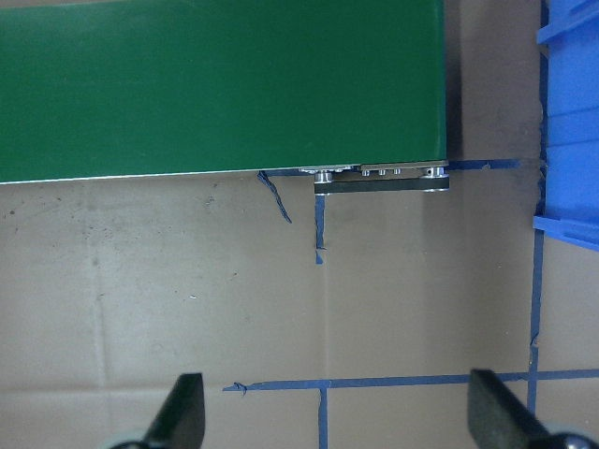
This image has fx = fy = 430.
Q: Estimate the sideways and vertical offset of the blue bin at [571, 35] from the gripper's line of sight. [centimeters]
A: Right: 23.5 cm; up: 21.0 cm
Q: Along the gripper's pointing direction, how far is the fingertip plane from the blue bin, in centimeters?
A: 25.4 cm
